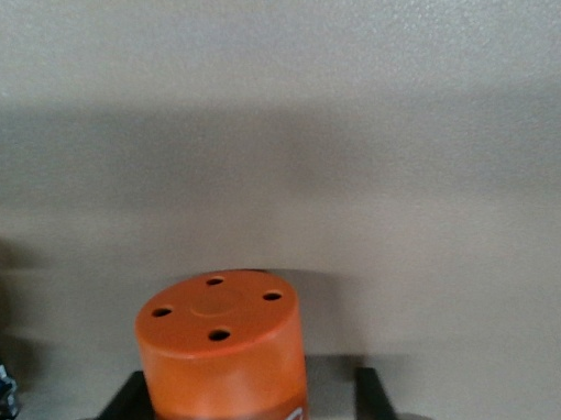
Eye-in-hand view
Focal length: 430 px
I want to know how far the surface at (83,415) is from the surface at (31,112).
112 millimetres
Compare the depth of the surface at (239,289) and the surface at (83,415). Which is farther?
The surface at (83,415)
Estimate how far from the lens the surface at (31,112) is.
123 millimetres
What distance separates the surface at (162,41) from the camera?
117 millimetres
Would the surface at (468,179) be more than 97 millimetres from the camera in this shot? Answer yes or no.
Yes
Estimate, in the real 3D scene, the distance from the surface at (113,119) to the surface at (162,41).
26 millimetres
